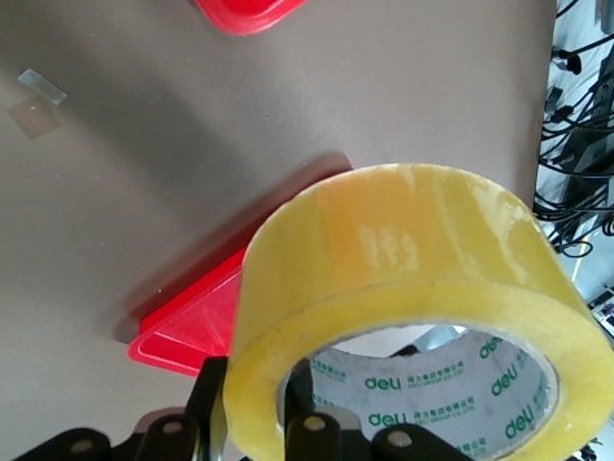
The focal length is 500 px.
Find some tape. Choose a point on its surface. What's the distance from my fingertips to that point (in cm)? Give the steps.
Where the fingertips would meet: at (256, 385), depth ≈ 16.4 cm
Tape: at (383, 247), depth ≈ 12.3 cm
Forward = object depth − fingertip depth = 12.3 − 16.4 = -4.1 cm
Right of the fingertips ≈ 3.3 cm
Down from the fingertips ≈ -5.0 cm
Straight-line distance = √(forward² + right² + down²) = √((-4.1)² + 3.3² + (-5.0)²) = 7.3 cm
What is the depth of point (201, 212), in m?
0.495
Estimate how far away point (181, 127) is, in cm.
40.6
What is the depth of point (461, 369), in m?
0.186
